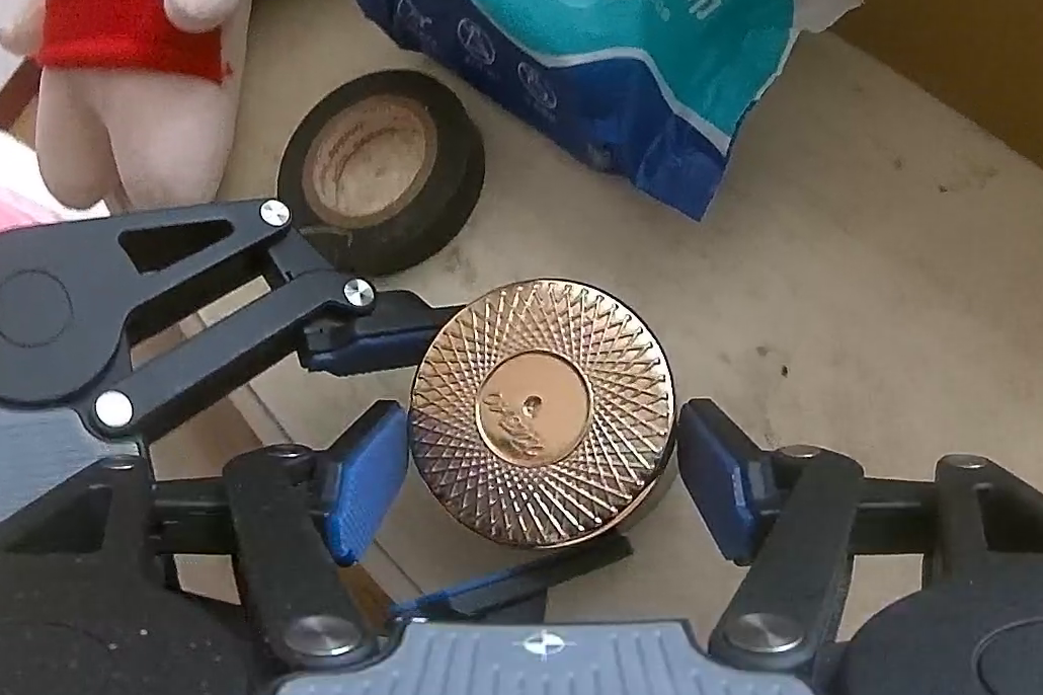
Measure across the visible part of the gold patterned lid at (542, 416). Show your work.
Physical size ≈ 4.8 cm
Endpoints: (542, 280), (542, 547)
Size in pixels = 547 − 280 = 267 px
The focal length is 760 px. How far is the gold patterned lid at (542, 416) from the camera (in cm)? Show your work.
Depth = focal length × physical size / size in pixels = 760 × 4.8 / 267 = 13.7 cm
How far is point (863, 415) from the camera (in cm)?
16.3
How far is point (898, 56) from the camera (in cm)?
19.1
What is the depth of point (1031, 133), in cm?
17.0
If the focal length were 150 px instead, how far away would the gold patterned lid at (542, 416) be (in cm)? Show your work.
Depth = focal length × physical size / size in pixels = 150 × 4.8 / 267 = 2.7 cm
